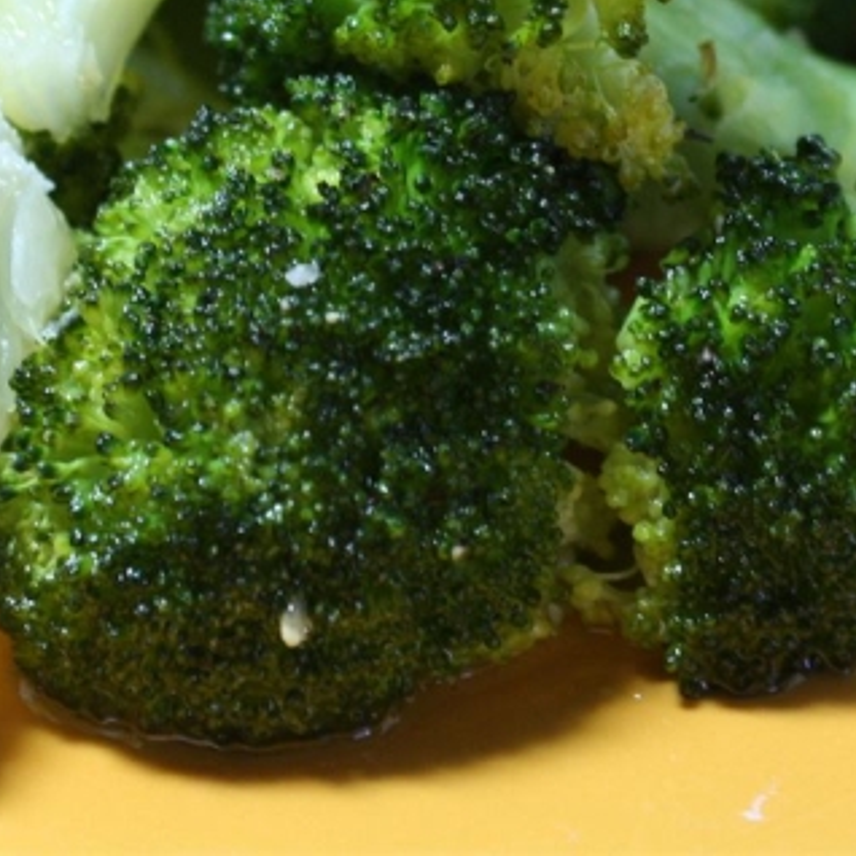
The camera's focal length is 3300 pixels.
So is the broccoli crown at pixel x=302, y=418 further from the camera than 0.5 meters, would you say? no
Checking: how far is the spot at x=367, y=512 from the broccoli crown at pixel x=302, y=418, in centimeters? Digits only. 0.7
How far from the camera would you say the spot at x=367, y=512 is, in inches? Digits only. 7.5
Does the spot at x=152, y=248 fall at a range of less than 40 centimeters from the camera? yes
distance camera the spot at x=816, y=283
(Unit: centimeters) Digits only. 19.9
